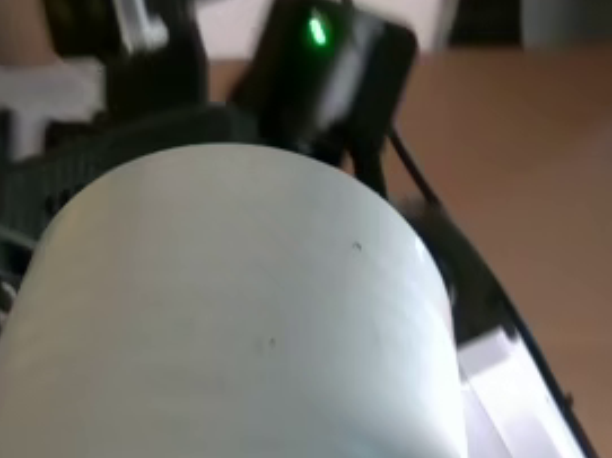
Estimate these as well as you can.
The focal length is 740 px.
Q1. How far from the camera would you say the surface at (608, 37) is?
A1. about 1.039 m

Q2. Which is farther out, the surface at (193, 321) or the surface at (506, 319)?
A2. the surface at (506, 319)

Q3. Say the depth of the surface at (256, 62).
A3. about 0.315 m

